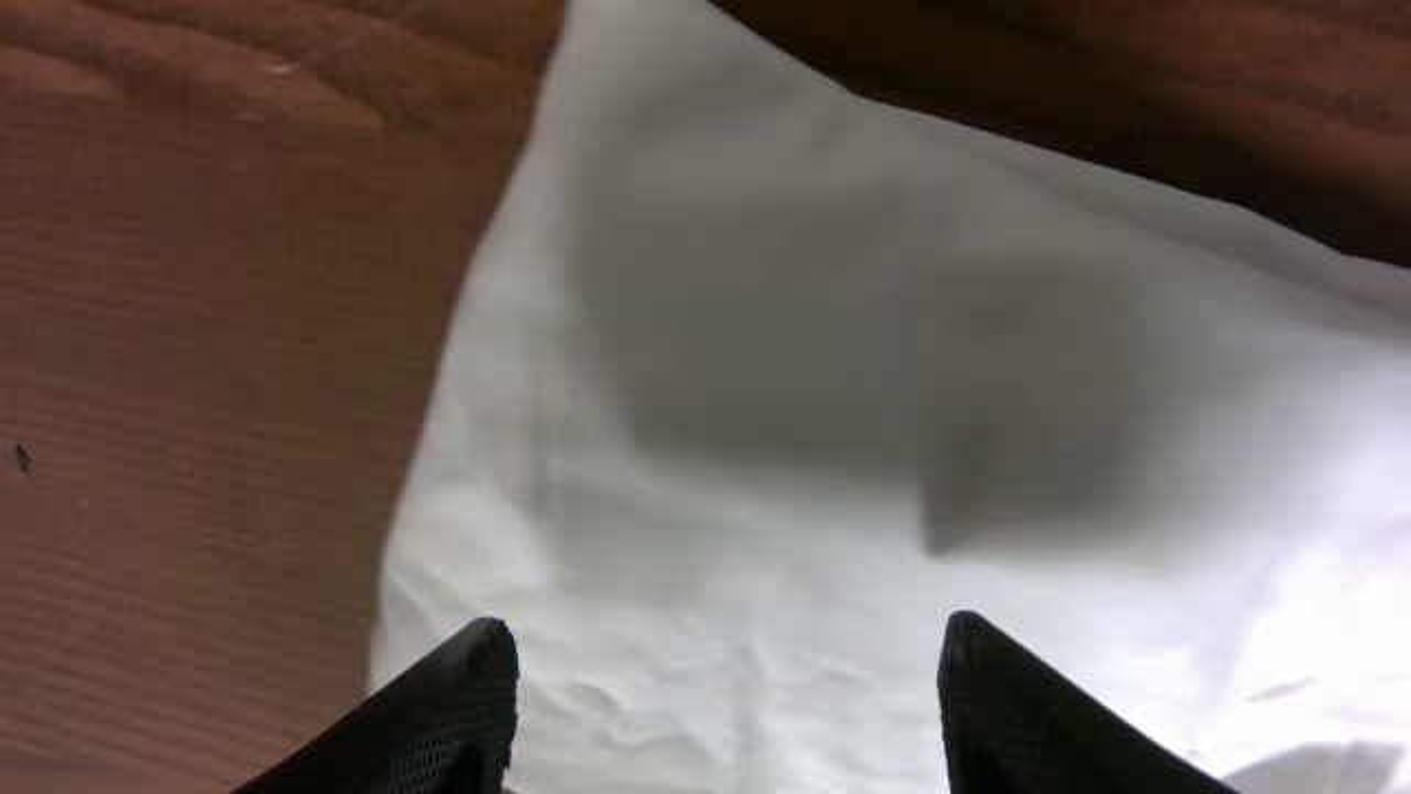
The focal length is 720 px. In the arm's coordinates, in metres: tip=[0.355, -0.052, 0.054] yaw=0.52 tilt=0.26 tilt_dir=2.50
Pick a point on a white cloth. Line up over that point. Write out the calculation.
White cloth: at (889, 373)
Where the gripper would land: (736, 494)
Error right in the picture ≈ 0.031 m
Error up in the picture ≈ 0.027 m
Picture right, in the arm's axes = (cos(yaw), sin(yaw)) = (cos(0.52), sin(0.52)) = (0.868, 0.497)
Picture up, in the arm's axes = (-sin(yaw), cos(yaw)) = (-0.497, 0.868)
Move = error right · picture right + error up · picture up = 0.031 · (0.868, 0.497) + 0.027 · (-0.497, 0.868) = (0.013, 0.039) m
Target = tip + move = (0.355, -0.052) + (0.013, 0.039) = (0.368, -0.013) m
Distance to move = √(0.013² + 0.039²) = 0.041 m
Lined up already (within 0.02 m)? 0.041 ≥ 0.02, so no
